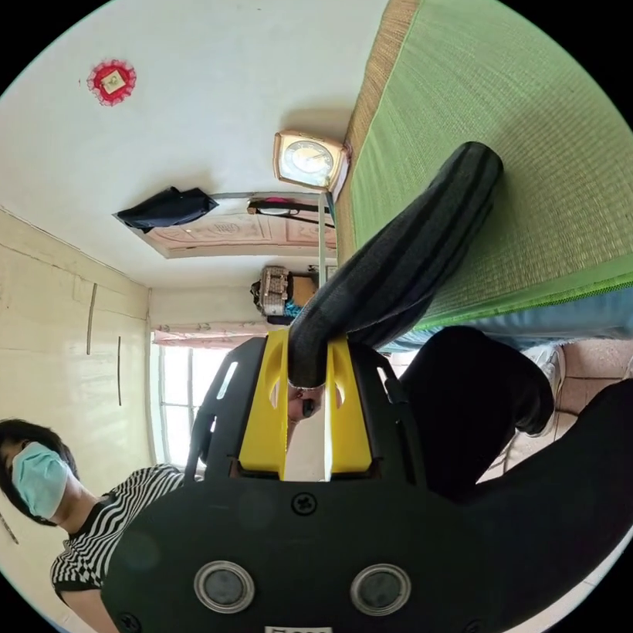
Prompt: How far is the spot at column 137, row 328 from the spot at column 272, row 446, in mm? No need to be exact. Just the number.
Response: 4110

Prompt: Report the point-to-point distance between the spot at column 129, row 280 and the spot at column 234, row 155. (Unit: mm) No need to be exact. Just the number.
Response: 2981

Prompt: Not the pixel distance, the real one: how far is the spot at column 138, row 212 from the spot at column 214, row 189, in mm? No need to be exact. Just the number.
Response: 615

Prompt: What's the camera depth reading for the spot at column 234, row 155, in mm? No need to be exact. Just the number.
Response: 965

